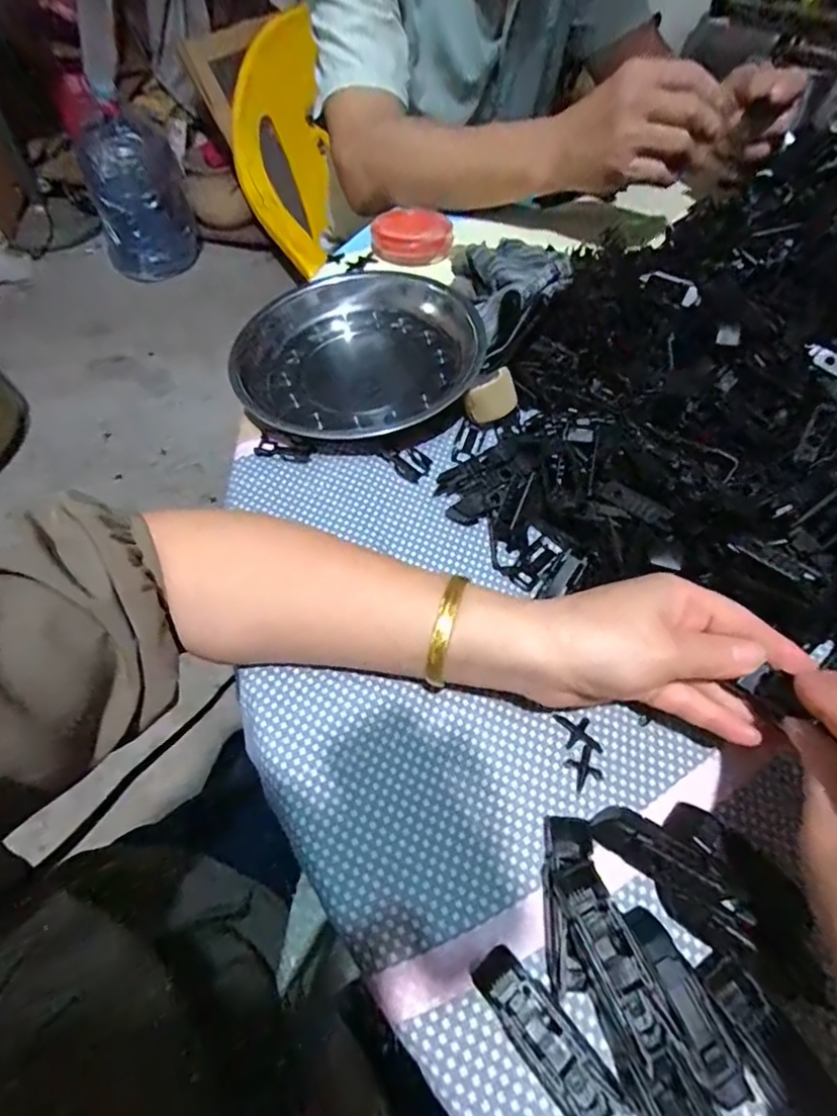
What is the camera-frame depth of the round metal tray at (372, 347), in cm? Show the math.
Opposite edges: (230, 383), (484, 332)
True span parallel to the image plane ≈ 19.2 cm
Apparent span = √((484 − 230)² + (383 − 332)²) = 259 px
Focal length ≈ 560 px
Distance from the camera = focal length × true span ÷ apparent span = 560 × 19.2 ÷ 259 = 41.5 cm
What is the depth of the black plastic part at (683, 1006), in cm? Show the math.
Opposite edges: (646, 910), (738, 1107)
True span parallel to the image plane ≈ 8.7 cm
Apparent span = √((738 − 646)² + (1107 − 910)²) = 217 px
Distance from the camera = focal length × true span ÷ apparent span = 560 × 8.7 ÷ 217 = 22.5 cm
